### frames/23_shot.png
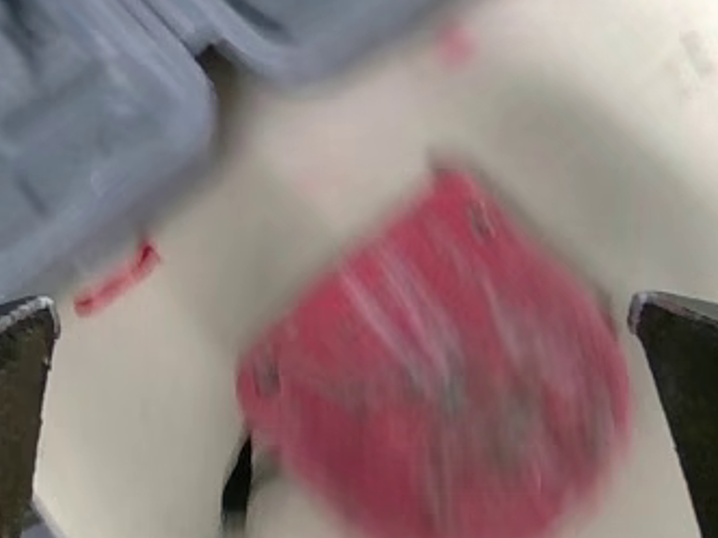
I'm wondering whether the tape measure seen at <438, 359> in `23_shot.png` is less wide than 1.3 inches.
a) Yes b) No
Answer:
b
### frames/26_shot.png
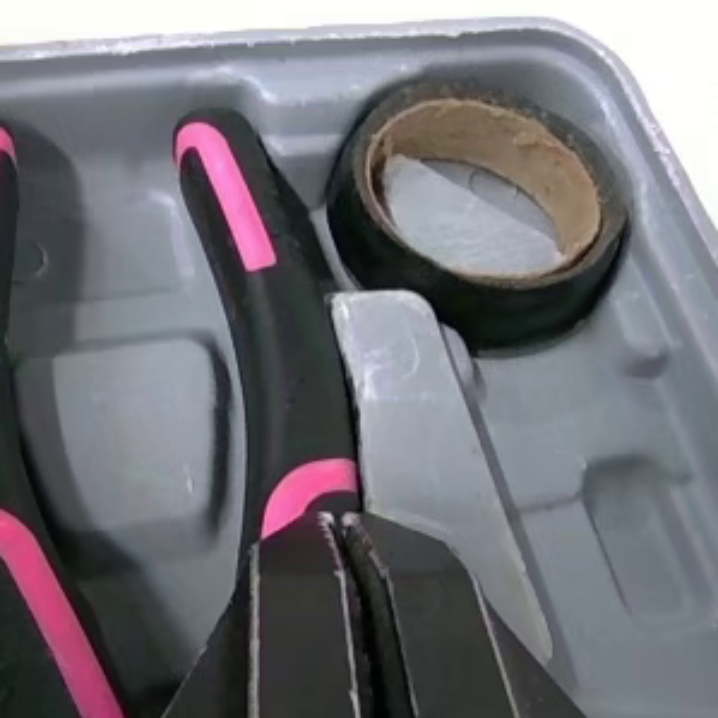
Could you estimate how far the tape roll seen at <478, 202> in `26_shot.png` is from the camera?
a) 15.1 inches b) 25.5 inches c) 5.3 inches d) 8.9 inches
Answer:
c
